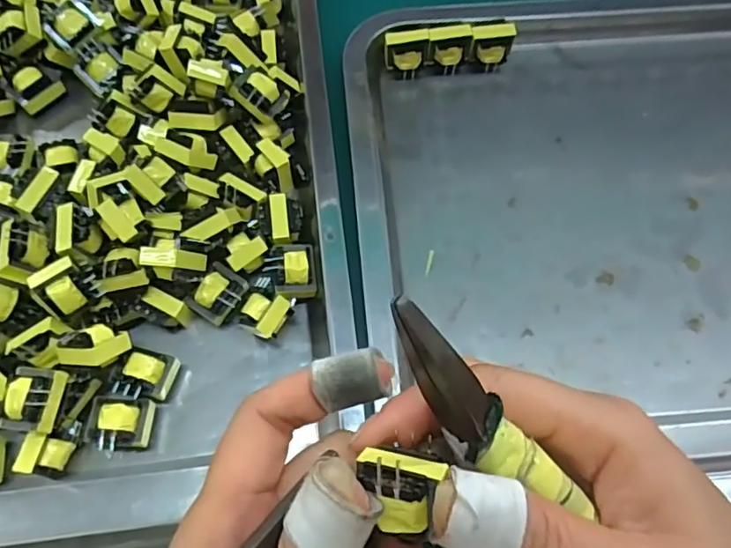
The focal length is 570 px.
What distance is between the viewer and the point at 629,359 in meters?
0.27

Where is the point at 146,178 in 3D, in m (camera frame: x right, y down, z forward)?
(-0.097, -0.043, 0.252)

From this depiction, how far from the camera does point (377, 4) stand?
38.8 cm

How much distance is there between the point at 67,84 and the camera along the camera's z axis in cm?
32.5

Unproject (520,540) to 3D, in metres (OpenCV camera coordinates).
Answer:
(0.037, 0.064, 0.136)

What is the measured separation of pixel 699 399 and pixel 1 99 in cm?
38.6

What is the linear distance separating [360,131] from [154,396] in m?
0.16

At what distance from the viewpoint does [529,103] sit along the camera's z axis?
12.90 inches

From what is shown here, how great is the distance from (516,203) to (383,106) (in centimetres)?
9.4

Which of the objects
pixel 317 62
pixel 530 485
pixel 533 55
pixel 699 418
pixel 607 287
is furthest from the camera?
pixel 533 55

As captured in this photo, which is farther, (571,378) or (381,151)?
(381,151)

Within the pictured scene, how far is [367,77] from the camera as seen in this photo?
1.026ft

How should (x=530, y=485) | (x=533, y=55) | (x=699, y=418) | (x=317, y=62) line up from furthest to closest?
1. (x=533, y=55)
2. (x=317, y=62)
3. (x=699, y=418)
4. (x=530, y=485)

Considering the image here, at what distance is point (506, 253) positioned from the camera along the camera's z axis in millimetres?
288

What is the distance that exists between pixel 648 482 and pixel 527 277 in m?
0.14

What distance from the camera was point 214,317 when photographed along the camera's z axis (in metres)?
0.26

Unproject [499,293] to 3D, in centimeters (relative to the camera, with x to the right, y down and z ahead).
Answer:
(6.6, 1.0, 28.0)

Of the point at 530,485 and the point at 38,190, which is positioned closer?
the point at 530,485

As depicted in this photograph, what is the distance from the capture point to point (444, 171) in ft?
1.01

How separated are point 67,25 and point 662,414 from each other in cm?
35.3

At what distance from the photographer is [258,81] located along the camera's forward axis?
28.1 centimetres

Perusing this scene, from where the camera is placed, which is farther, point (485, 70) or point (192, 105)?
point (485, 70)

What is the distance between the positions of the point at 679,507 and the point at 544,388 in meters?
0.04
